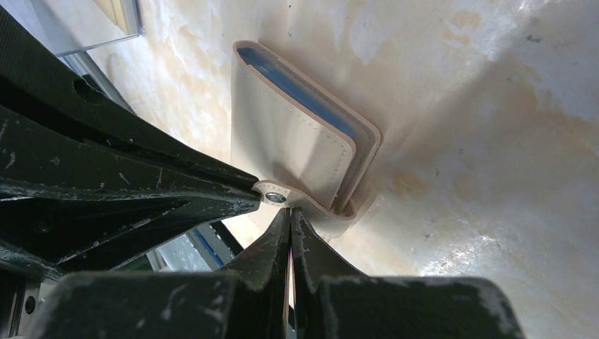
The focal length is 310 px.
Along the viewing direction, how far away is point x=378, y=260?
15 centimetres
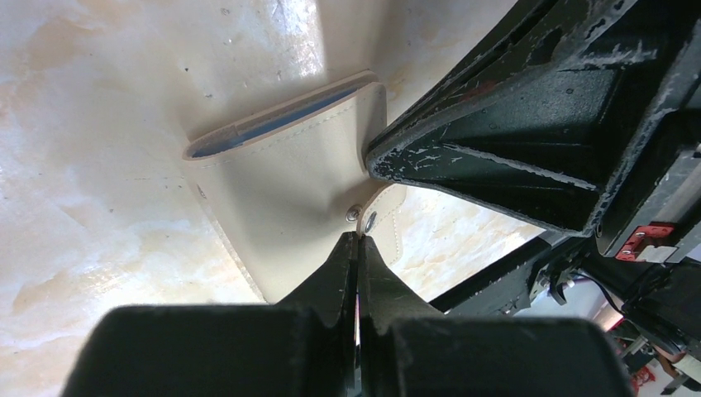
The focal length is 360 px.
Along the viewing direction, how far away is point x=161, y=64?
10 centimetres
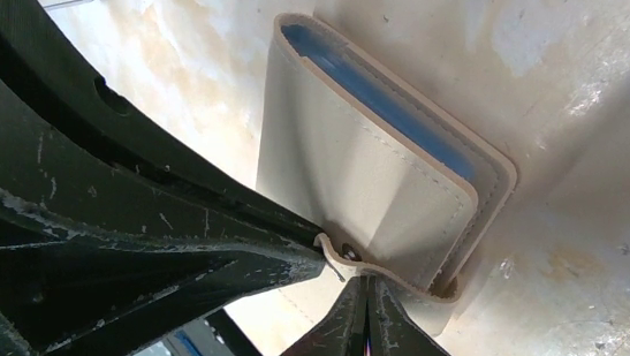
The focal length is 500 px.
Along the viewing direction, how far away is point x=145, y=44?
23 centimetres
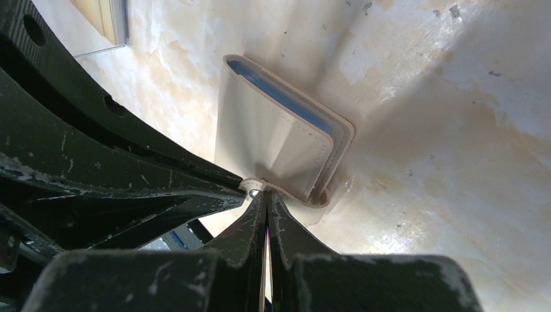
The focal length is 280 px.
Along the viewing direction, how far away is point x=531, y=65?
8 centimetres
